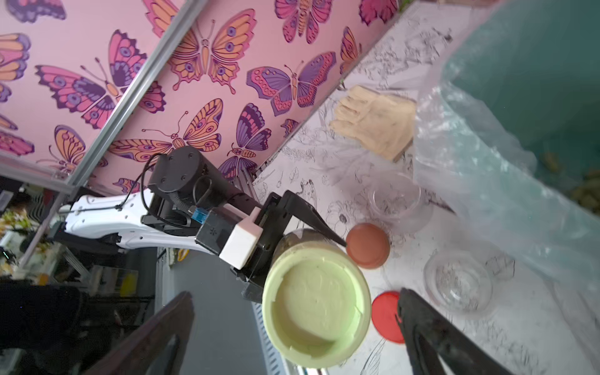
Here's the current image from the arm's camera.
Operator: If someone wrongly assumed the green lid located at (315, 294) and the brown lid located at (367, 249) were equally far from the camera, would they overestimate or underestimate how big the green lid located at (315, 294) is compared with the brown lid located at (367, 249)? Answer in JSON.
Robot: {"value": "overestimate"}
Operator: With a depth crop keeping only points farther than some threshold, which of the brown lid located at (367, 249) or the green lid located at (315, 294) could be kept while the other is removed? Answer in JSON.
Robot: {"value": "the brown lid"}
